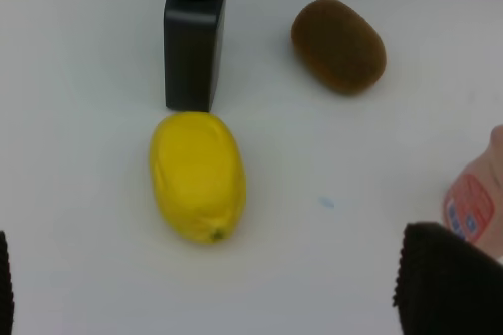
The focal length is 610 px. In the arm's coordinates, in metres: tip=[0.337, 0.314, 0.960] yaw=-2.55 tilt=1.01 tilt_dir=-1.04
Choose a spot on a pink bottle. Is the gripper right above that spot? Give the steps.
Pink bottle: pixel (474, 206)
Where the gripper would land: below the image
Gap right in the image ≈ 0.182 m
Gap up in the image ≈ 0.104 m
Image right, in the arm's axes = (cos(yaw), sin(yaw)) = (cos(-2.55), sin(-2.55)) = (-0.830, -0.558)
Image up, in the arm's axes = (-sin(yaw), cos(yaw)) = (0.558, -0.830)
Move = gap right * image right + gap up * image up = 0.182 * (-0.830, -0.558) + 0.104 * (0.558, -0.830) = (-0.093, -0.188) m
Target = tip + move = (0.337, 0.314) + (-0.093, -0.188) = (0.244, 0.126) m
Distance to move = sqrt((-0.093)^2 + (-0.188)^2) = 0.210 m
Lined up (within 0.02 m)? 0.210 >= 0.02, so no
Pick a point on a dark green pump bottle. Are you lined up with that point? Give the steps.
Dark green pump bottle: pixel (194, 43)
Where the gripper would land: below the image
Gap right in the image ≈ 0.017 m
Gap up in the image ≈ 0.190 m
Image right, in the arm's axes = (cos(yaw), sin(yaw)) = (cos(-2.55), sin(-2.55)) = (-0.830, -0.558)
Image up, in the arm's axes = (-sin(yaw), cos(yaw)) = (0.558, -0.830)
Move = gap right * image right + gap up * image up = 0.017 * (-0.830, -0.558) + 0.190 * (0.558, -0.830) = (0.092, -0.167) m
Target = tip + move = (0.337, 0.314) + (0.092, -0.167) = (0.429, 0.147) m
Distance to move = sqrt(0.092^2 + (-0.167)^2) = 0.191 m
Lined up (within 0.02 m)? 0.191 >= 0.02, so no
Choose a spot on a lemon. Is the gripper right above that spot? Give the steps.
Lemon: pixel (198, 176)
Where the gripper would land: below the image
Gap right in the image ≈ 0.022 m
Gap up in the image ≈ 0.122 m
Image right, in the arm's axes = (cos(yaw), sin(yaw)) = (cos(-2.55), sin(-2.55)) = (-0.830, -0.558)
Image up, in the arm's axes = (-sin(yaw), cos(yaw)) = (0.558, -0.830)
Move = gap right * image right + gap up * image up = 0.022 * (-0.830, -0.558) + 0.122 * (0.558, -0.830) = (0.050, -0.114) m
Target = tip + move = (0.337, 0.314) + (0.050, -0.114) = (0.387, 0.200) m
Distance to move = sqrt(0.050^2 + (-0.114)^2) = 0.124 m
Lined up (within 0.02 m)? 0.124 >= 0.02, so no
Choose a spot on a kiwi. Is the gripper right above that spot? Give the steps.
Kiwi: pixel (339, 45)
Where the gripper would land: below the image
Gap right in the image ≈ 0.132 m
Gap up in the image ≈ 0.245 m
Image right, in the arm's axes = (cos(yaw), sin(yaw)) = (cos(-2.55), sin(-2.55)) = (-0.830, -0.558)
Image up, in the arm's axes = (-sin(yaw), cos(yaw)) = (0.558, -0.830)
Move = gap right * image right + gap up * image up = 0.132 * (-0.830, -0.558) + 0.245 * (0.558, -0.830) = (0.027, -0.277) m
Target = tip + move = (0.337, 0.314) + (0.027, -0.277) = (0.364, 0.037) m
Distance to move = sqrt(0.027^2 + (-0.277)^2) = 0.278 m
Lined up (within 0.02 m)? 0.278 >= 0.02, so no
